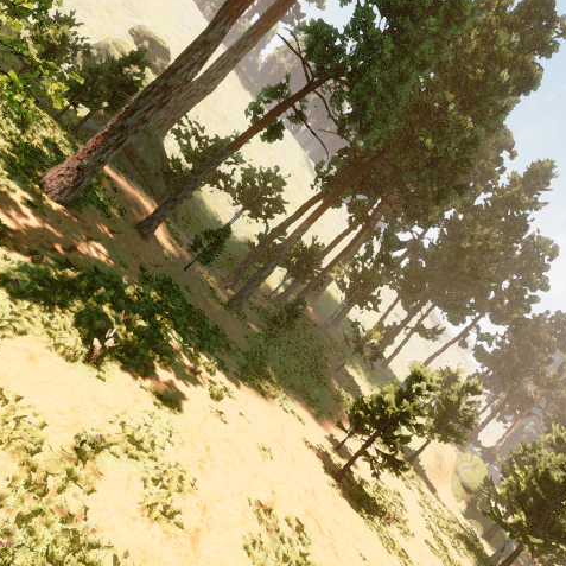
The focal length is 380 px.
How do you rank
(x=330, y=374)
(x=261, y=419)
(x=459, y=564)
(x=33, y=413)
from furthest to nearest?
1. (x=330, y=374)
2. (x=459, y=564)
3. (x=261, y=419)
4. (x=33, y=413)

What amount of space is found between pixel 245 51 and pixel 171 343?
26928 millimetres

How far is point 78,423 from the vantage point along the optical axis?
7.42m

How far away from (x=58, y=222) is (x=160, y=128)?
2067 centimetres

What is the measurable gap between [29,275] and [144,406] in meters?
4.40

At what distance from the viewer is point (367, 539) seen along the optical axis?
13372 millimetres

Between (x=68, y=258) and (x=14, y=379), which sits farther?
(x=68, y=258)

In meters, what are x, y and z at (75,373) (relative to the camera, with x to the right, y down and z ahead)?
(-4.47, 1.93, 8.63)

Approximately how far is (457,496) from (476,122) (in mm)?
37430

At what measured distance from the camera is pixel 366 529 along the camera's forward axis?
557 inches

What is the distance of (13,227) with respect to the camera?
10.8m

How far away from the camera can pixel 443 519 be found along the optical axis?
76.4ft

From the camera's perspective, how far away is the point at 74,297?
10.9 metres

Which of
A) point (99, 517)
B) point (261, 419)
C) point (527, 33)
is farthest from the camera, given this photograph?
point (527, 33)

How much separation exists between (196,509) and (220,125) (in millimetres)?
55947

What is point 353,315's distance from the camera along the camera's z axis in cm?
6405

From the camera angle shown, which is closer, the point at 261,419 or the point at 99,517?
the point at 99,517

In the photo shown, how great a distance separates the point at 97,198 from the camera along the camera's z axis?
16892mm

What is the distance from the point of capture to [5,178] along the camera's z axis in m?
11.8

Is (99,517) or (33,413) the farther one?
(33,413)

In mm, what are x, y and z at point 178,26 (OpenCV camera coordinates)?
(-17555, -43459, 63063)

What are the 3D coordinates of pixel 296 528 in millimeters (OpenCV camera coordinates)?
(345, 5865, 9452)

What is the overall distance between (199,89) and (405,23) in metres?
18.6
